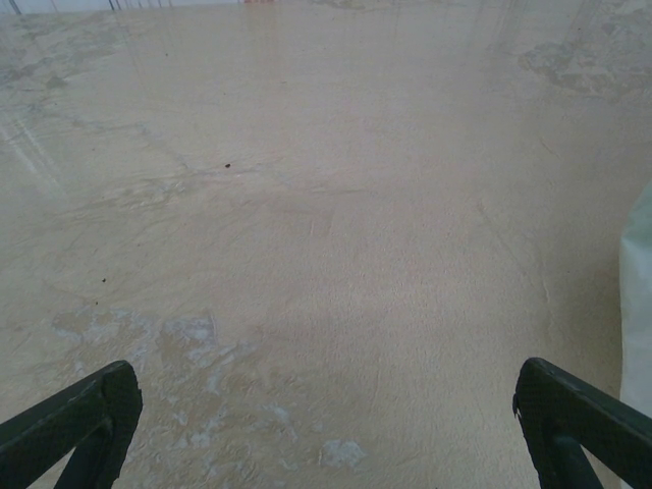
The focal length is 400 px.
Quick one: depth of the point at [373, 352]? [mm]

166 millimeters

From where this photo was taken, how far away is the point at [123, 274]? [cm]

19.2 centimeters

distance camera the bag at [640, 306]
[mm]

131 millimeters

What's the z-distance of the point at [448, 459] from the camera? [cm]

14.1 centimeters

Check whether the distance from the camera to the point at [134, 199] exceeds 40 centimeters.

nope

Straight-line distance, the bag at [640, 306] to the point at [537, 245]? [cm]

7.1 centimeters

